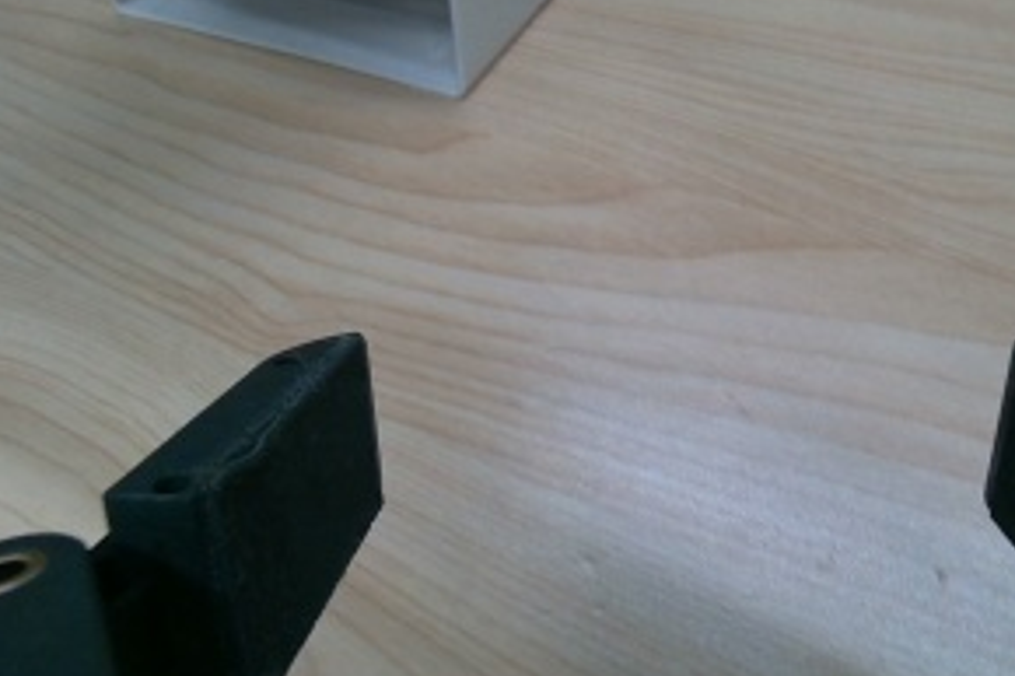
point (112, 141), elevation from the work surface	0 cm
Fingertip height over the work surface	4 cm
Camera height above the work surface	14 cm
